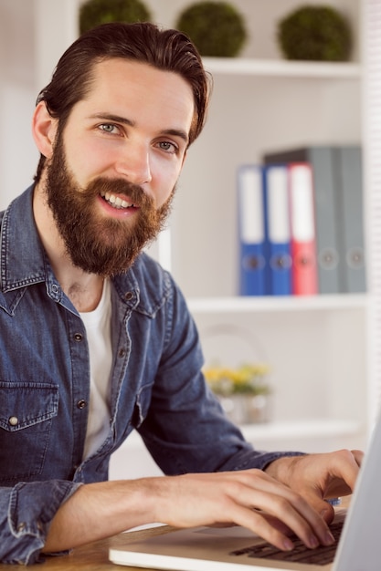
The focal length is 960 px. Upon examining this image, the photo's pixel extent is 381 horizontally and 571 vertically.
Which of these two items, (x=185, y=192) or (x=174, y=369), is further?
(x=185, y=192)

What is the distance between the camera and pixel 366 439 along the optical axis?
121 inches

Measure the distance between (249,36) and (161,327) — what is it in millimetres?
1637

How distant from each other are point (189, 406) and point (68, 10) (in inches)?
56.8

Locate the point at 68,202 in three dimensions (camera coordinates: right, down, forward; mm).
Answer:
(-196, -135, 1559)

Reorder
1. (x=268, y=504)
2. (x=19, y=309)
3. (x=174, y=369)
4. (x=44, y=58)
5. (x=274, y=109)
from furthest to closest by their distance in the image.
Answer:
(x=274, y=109), (x=44, y=58), (x=174, y=369), (x=19, y=309), (x=268, y=504)

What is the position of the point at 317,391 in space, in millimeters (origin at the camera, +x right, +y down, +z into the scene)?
(427, 358, 3244)

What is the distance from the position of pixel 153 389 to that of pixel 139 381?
113mm

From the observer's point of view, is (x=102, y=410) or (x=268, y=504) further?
(x=102, y=410)

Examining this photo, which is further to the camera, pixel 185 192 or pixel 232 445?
pixel 185 192

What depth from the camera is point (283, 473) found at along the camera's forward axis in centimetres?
143

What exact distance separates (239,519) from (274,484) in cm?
6

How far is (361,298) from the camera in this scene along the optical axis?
9.85 ft

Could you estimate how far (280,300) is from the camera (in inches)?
115

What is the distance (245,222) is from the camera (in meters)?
2.87

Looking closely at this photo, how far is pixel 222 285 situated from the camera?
3.17 metres

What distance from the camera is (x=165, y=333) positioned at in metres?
1.73

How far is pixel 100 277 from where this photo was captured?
1658 mm

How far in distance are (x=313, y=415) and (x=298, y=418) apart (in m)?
0.06

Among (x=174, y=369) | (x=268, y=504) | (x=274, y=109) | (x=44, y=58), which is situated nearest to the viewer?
(x=268, y=504)

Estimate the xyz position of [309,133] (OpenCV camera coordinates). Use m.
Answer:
(0.40, -0.51, 3.22)

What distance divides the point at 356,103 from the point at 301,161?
0.34m

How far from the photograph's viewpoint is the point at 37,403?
1.46 metres
